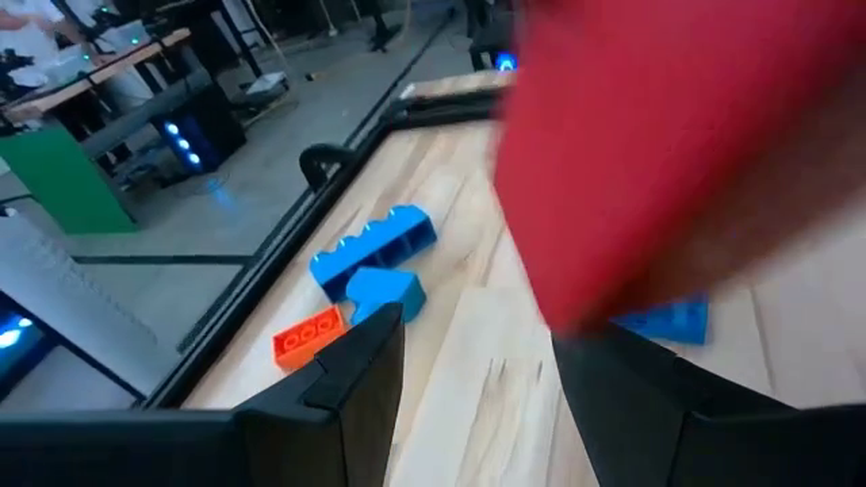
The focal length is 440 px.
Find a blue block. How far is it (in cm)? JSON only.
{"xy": [395, 237], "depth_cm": 43.7}
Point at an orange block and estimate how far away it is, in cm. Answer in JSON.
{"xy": [311, 336], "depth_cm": 37.8}
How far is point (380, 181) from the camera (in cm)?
59.5
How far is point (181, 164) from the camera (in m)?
3.256
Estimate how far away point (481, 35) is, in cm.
210.1
